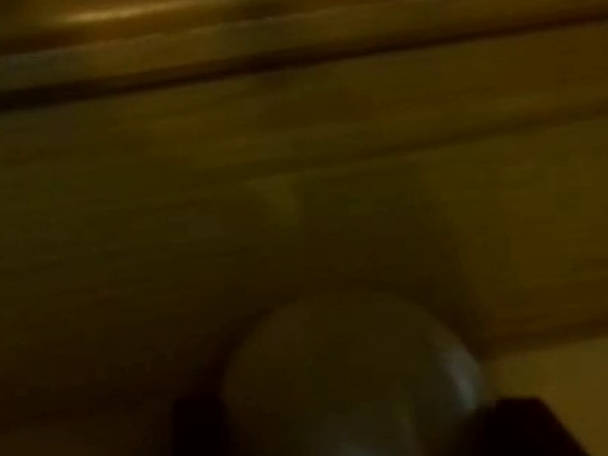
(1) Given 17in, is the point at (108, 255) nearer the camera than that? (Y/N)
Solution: Y.
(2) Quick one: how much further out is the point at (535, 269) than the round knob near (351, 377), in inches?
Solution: 1.7in.
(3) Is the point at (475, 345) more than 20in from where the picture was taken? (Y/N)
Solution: N.
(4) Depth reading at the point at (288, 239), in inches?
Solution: 7.8in.
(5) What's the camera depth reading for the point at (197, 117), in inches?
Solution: 7.8in.
